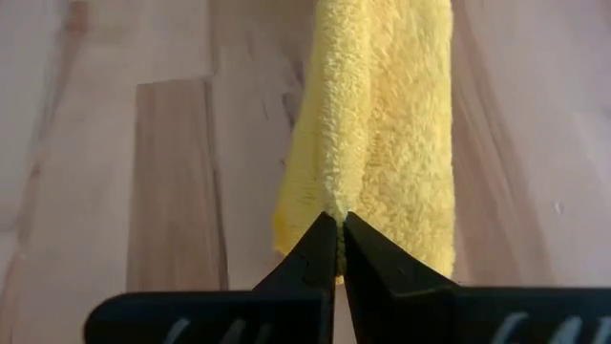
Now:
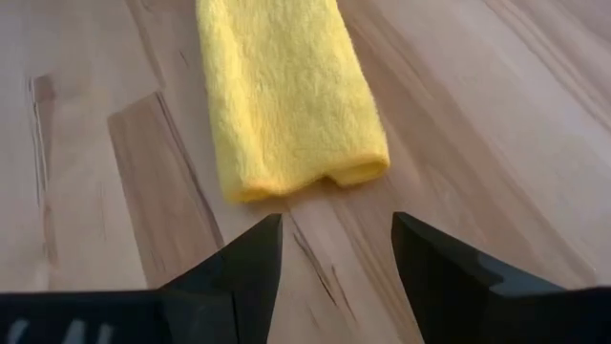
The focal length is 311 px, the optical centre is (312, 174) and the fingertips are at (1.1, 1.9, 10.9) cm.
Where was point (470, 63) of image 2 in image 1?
[572, 195]
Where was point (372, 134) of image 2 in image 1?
[443, 252]
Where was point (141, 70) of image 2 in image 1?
[196, 44]
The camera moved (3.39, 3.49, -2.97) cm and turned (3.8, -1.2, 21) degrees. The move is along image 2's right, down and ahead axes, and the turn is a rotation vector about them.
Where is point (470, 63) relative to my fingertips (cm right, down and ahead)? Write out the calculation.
Match in image 1: (572, 195)
Lens distortion: small
With the camera's turn undone = (572, 195) rotated by (-3.8, 1.2, -21) degrees = (576, 118)
Parallax in x = 576 - 470 = 106 px
Pixels from centre = 576 - 312 = 264 px
Depth = (focal length · move right - pixels from centre · move ahead) / parallax = (311 · 3.39 - 264 · (-2.97)) / 106 = (1054.29 - (-784.08)) / 106 = 1838.37 / 106 = 17.3 cm
Right of the camera = (x - centre x) · depth / focal length = (470 - 312) · 17.3 / 311 = 8.8 cm
Down from the camera = (y - centre y) · depth / focal length = (63 - 174) · 17.3 / 311 = -6.2 cm
Offset = (right, down, depth) - fingertips = (8.8, -6.2, 17.3) - (1.1, 1.9, 10.9) = (7.7, -8.1, 6.4) cm
Would closing now pinch that exact spot? no
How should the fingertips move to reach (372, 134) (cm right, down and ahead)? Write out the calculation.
Match in image 1: (443, 252)
Lens distortion: small
With the camera's turn undone = (443, 252) rotated by (-3.8, 1.2, -21) degrees = (476, 220)
Parallax in x = 476 - 372 = 104 px
Pixels from centre = 476 - 312 = 164 px
Depth = (focal length · move right - pixels from centre · move ahead) / parallax = (311 · 3.39 - 164 · (-2.97)) / 104 = (1054.29 - (-487.08)) / 104 = 1541.37 / 104 = 14.8 cm
Right of the camera = (x - centre x) · depth / focal length = (372 - 312) · 14.8 / 311 = 2.9 cm
Down from the camera = (y - centre y) · depth / focal length = (134 - 174) · 14.8 / 311 = -1.9 cm
Offset = (right, down, depth) - fingertips = (2.9, -1.9, 14.8) - (1.1, 1.9, 10.9) = (1.8, -3.8, 3.9) cm
Would closing now pinch that exact spot? no
